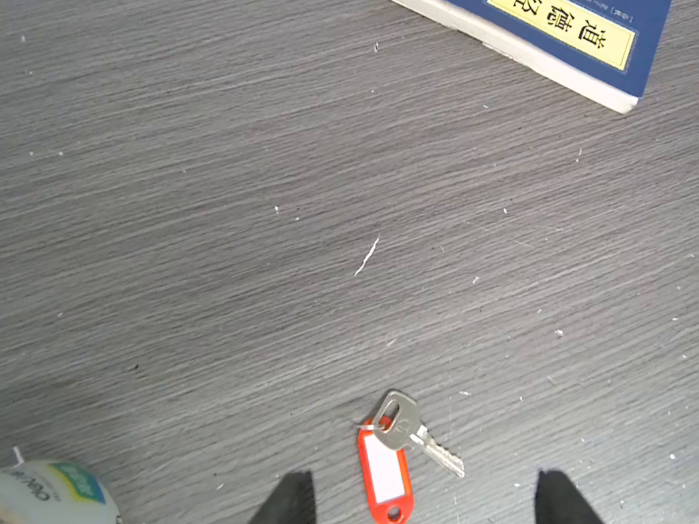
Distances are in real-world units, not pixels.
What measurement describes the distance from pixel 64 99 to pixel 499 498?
314 millimetres

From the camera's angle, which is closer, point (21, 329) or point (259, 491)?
point (259, 491)

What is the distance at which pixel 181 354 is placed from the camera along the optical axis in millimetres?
247

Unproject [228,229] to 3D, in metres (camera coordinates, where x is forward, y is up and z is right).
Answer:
(0.258, 0.017, -0.064)

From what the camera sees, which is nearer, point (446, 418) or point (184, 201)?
point (446, 418)

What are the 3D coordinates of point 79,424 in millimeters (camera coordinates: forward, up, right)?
(245, -73, -128)

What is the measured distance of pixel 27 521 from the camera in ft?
0.636

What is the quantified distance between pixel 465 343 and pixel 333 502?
0.323ft

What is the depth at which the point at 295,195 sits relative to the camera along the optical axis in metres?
0.259

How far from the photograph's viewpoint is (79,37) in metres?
0.287

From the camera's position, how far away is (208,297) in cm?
25.2

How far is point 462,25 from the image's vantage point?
0.859 ft

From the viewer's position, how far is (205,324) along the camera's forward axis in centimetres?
24.9

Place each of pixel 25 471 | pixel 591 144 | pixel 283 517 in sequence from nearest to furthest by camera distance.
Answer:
pixel 283 517 < pixel 25 471 < pixel 591 144

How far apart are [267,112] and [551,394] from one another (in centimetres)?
21.9

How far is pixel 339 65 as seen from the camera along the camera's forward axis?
273 mm

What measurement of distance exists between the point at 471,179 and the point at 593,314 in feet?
0.326
